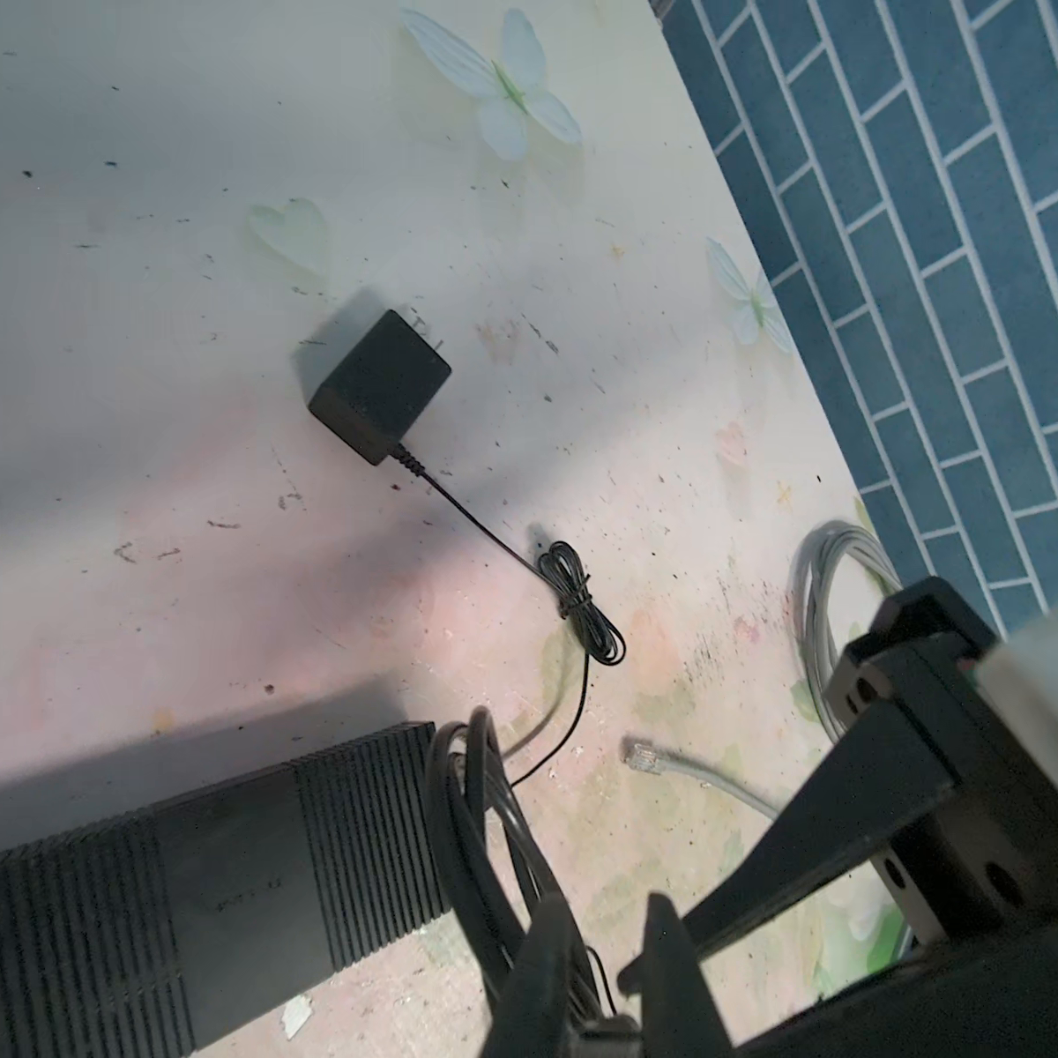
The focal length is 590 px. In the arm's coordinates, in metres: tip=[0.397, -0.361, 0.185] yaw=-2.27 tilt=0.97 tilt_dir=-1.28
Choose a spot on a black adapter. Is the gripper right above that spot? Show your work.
Black adapter: at (391, 372)
Going straight down, the gripper lands at: (462, 883)
Gap right in the image ~ 0.003 m
Gap up in the image ~ 0.169 m
Image right, in the arm's axes = (cos(yaw), sin(yaw)) = (cos(-2.27), sin(-2.27)) = (-0.644, -0.765)
Image up, in the arm's axes = (-sin(yaw), cos(yaw)) = (0.765, -0.644)
Move = gap right * image right + gap up * image up = 0.003 * (-0.644, -0.765) + 0.169 * (0.765, -0.644) = (0.127, -0.111) m
Goal = tip + move = (0.397, -0.361) + (0.127, -0.111) = (0.524, -0.472) m
Distance to move = sqrt(0.127**2 + (-0.111)**2) = 0.169 m
Lined up (within 0.02 m)? 0.169 >= 0.02, so no
